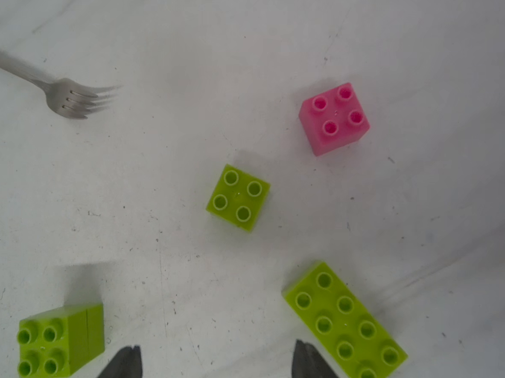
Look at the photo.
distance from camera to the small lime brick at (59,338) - 163 mm
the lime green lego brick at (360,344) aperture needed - 31 mm
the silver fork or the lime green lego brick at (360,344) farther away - the silver fork
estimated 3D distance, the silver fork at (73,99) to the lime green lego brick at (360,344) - 259 mm
